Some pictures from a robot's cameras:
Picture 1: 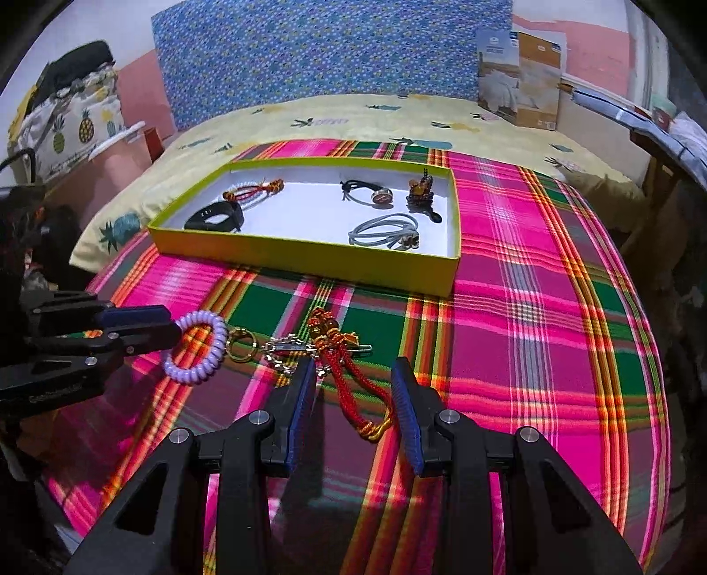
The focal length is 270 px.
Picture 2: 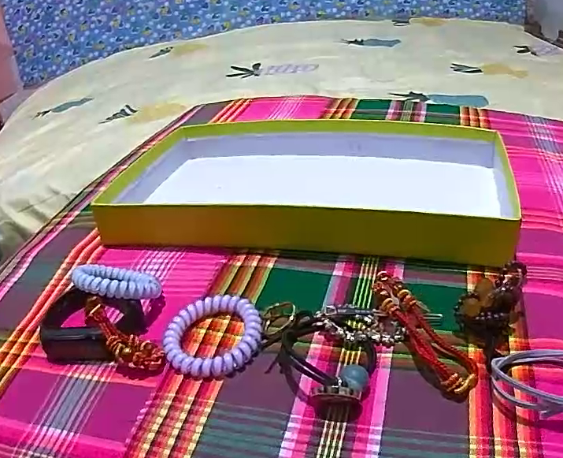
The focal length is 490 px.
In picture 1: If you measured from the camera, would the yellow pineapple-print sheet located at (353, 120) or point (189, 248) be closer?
point (189, 248)

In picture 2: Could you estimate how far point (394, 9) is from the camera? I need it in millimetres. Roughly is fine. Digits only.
1483

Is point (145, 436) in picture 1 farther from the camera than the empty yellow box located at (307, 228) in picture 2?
No

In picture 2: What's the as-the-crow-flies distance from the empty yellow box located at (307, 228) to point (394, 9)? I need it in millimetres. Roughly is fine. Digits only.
1452

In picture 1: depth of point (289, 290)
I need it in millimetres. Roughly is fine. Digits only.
185

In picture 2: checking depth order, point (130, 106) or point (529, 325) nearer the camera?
point (529, 325)

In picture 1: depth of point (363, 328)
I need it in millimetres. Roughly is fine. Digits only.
162

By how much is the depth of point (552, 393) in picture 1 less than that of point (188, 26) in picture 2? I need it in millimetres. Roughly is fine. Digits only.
1336

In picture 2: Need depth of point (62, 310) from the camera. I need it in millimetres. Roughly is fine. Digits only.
272

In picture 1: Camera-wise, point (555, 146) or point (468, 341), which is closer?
point (468, 341)

